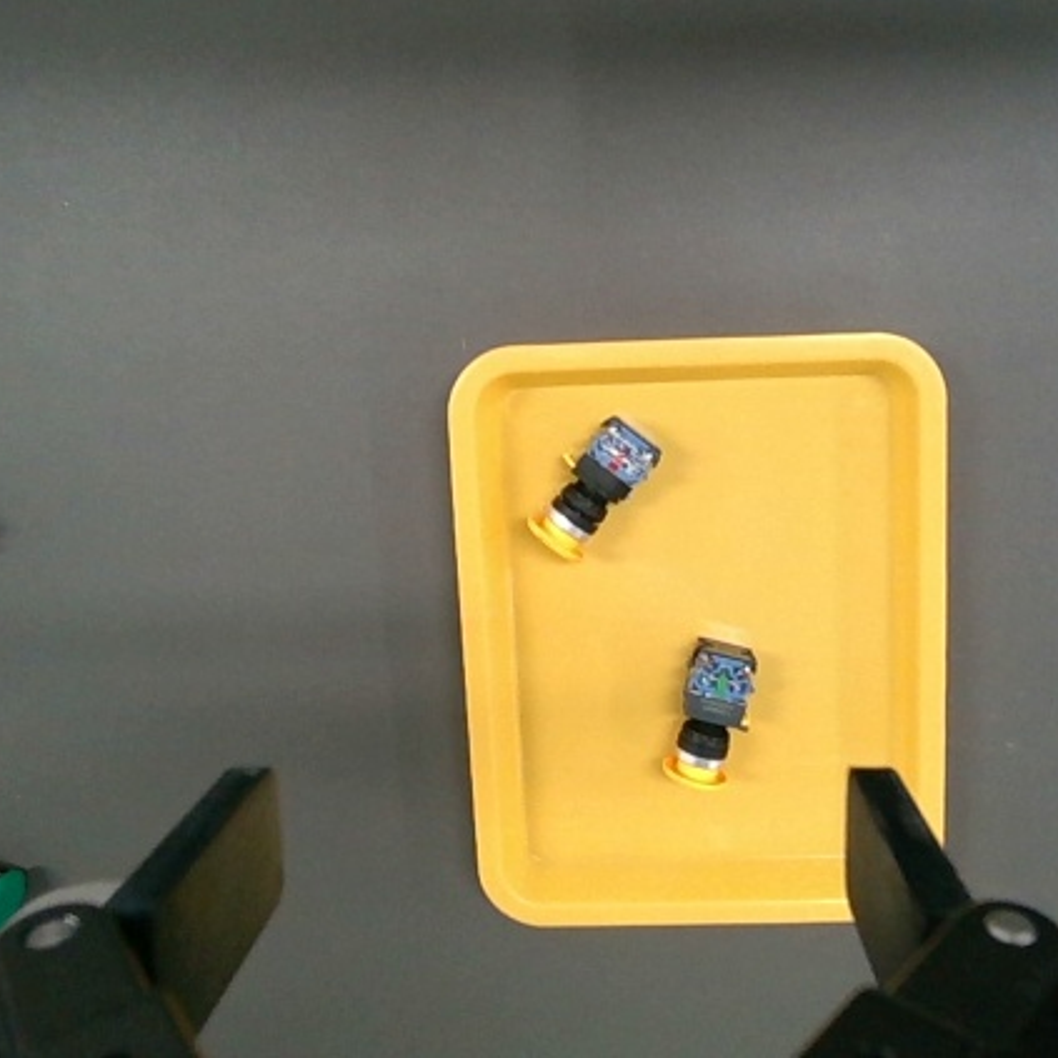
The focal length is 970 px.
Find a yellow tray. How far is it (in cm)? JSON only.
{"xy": [781, 534], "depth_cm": 54.8}
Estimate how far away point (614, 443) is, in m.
0.51
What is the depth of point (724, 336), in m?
0.54
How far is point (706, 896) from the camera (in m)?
0.55
